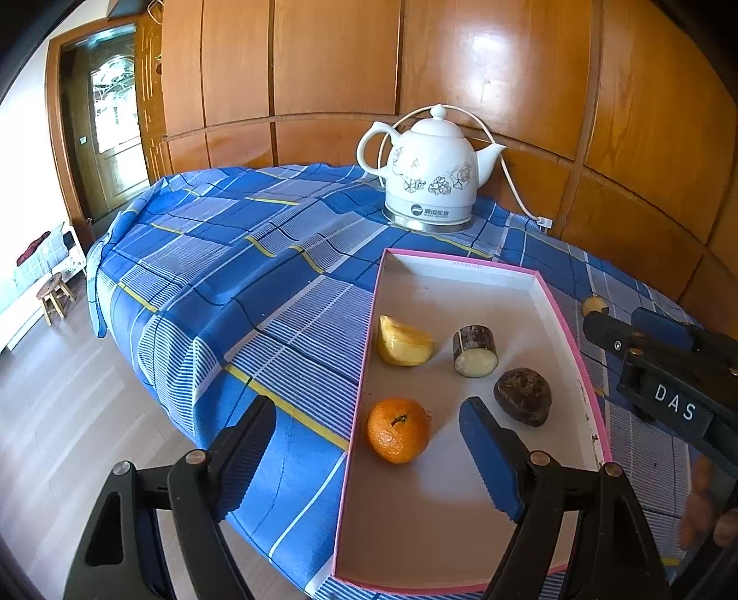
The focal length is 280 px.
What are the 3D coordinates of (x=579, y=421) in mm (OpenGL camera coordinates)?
(178, -83, -178)

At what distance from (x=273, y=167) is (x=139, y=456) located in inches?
36.64

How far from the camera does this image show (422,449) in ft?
0.522

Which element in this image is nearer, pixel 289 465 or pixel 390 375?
pixel 289 465

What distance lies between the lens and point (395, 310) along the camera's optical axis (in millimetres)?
274

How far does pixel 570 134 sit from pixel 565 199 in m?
0.139

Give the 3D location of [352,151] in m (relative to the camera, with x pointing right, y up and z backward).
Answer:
(-0.035, 0.414, -0.600)

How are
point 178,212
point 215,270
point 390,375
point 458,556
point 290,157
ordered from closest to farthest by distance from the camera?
1. point 458,556
2. point 390,375
3. point 215,270
4. point 178,212
5. point 290,157

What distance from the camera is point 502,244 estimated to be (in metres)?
0.402

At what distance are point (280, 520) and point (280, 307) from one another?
198mm

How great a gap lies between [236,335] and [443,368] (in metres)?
0.183

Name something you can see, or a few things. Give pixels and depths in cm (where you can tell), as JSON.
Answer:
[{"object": "pink-rimmed tray", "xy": [429, 517], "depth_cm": 14.2}, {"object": "floor", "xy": [69, 393]}, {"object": "mandarin", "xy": [398, 430], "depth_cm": 15.3}, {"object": "white ceramic kettle", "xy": [429, 180], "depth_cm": 36.0}, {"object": "small stool", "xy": [50, 294]}, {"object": "dark round fruit", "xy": [524, 397], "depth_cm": 17.6}]

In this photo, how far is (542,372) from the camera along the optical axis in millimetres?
223

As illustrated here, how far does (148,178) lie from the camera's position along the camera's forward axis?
70.54 inches

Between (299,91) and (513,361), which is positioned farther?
(299,91)

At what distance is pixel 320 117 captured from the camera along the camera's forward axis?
570mm

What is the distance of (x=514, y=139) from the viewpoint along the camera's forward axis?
0.411 m

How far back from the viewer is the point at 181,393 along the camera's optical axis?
8.08 inches
